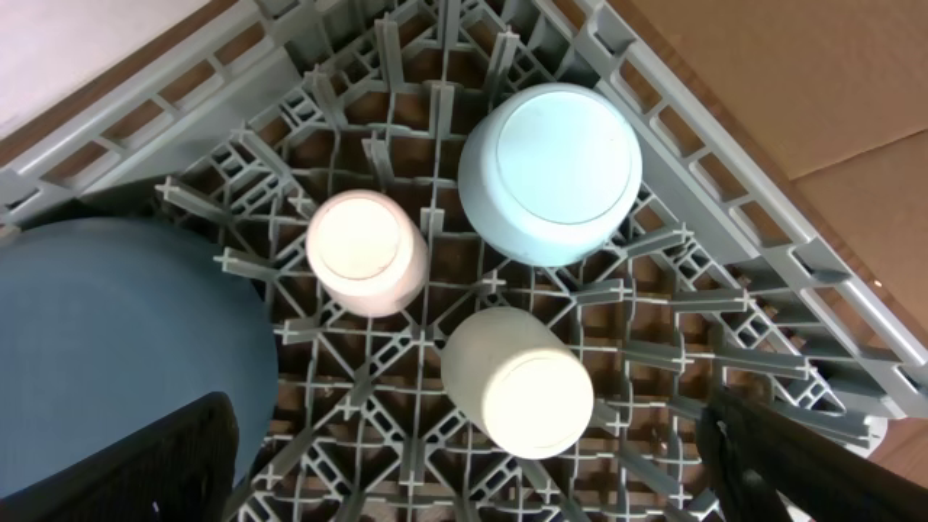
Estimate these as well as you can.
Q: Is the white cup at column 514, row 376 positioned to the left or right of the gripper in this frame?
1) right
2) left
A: 1
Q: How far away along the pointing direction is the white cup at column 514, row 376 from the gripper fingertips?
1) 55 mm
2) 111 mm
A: 2
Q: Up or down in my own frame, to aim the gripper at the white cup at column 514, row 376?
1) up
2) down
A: 2
